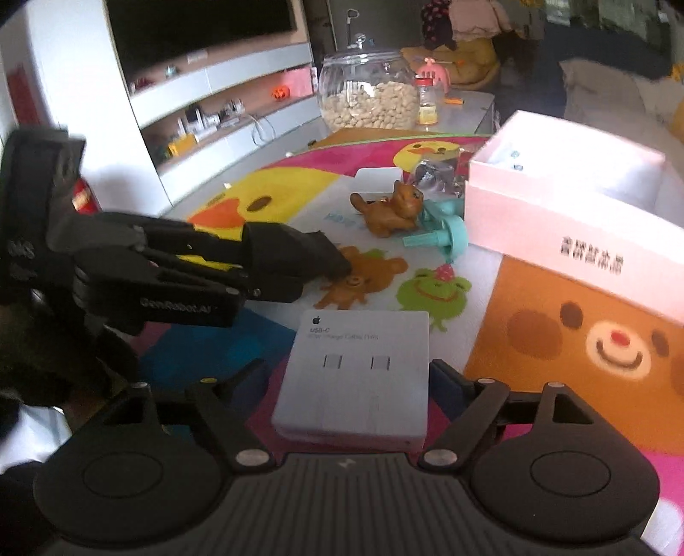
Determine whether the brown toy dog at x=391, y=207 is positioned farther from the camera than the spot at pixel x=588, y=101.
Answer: no
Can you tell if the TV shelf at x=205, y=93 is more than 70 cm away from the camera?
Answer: yes
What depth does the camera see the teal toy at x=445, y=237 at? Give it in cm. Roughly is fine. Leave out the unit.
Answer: 21
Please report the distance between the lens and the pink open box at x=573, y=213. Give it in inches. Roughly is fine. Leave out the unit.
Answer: 6
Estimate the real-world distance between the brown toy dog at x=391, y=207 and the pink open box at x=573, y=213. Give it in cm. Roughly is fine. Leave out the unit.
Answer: 14
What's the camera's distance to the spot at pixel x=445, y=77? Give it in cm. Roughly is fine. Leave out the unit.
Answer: 107
